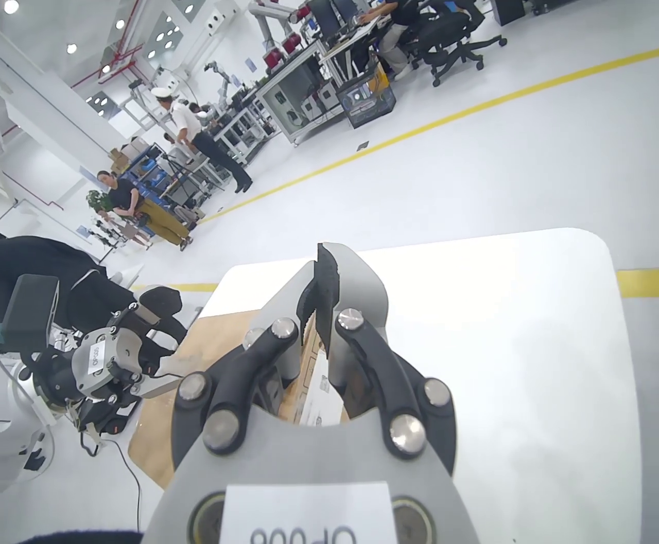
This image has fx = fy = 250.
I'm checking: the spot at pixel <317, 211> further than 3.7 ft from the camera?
Yes.
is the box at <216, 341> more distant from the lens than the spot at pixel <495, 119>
No.
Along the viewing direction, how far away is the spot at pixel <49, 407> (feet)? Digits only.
0.8
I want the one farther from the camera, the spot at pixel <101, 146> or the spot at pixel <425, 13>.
spot at pixel <101, 146>
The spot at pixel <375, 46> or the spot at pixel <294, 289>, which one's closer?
spot at pixel <294, 289>
